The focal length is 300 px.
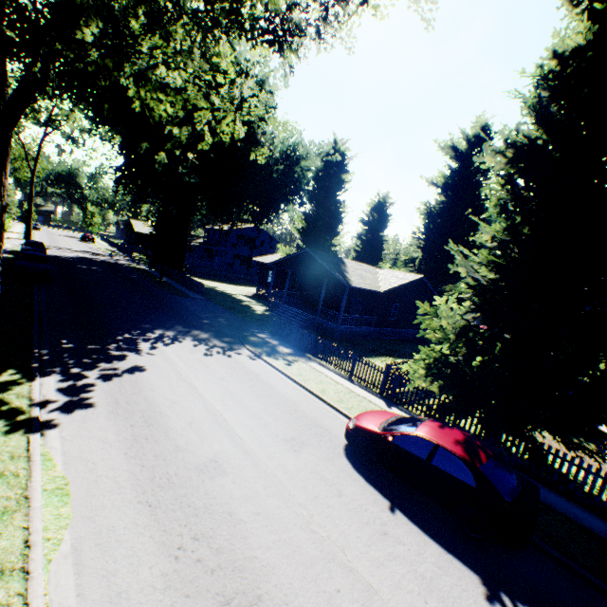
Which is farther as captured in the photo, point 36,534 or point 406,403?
point 406,403

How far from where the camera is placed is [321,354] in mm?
19203

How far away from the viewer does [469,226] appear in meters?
33.7

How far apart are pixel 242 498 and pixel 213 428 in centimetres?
270

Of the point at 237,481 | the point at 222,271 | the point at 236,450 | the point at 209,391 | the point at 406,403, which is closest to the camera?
the point at 237,481

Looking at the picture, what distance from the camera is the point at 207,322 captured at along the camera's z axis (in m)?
20.4

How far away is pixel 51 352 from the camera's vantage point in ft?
37.4

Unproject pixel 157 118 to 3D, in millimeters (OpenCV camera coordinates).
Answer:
(-3071, -3911, 6402)

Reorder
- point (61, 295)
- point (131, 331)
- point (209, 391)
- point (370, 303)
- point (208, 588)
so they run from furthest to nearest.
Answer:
point (370, 303) > point (61, 295) > point (131, 331) > point (209, 391) > point (208, 588)

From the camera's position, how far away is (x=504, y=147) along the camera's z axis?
35.4 feet

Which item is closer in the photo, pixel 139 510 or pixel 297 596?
pixel 297 596

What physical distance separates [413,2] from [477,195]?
111ft

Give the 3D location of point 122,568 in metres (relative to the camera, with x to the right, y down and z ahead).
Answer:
(-2.83, 4.16, 4.76)

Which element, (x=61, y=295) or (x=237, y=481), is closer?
(x=237, y=481)

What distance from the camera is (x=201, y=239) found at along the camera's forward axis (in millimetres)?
65062

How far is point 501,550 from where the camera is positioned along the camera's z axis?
6.79 metres

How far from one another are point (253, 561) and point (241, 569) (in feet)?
0.85

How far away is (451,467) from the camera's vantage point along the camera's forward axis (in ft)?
24.2

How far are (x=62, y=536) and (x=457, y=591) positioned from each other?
23.0 feet

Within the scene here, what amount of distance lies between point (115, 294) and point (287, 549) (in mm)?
22560

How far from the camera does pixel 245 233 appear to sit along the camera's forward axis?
53.7 m

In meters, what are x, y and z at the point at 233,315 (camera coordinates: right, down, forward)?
(-5.67, 0.96, 24.67)

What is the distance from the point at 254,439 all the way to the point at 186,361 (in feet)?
19.6
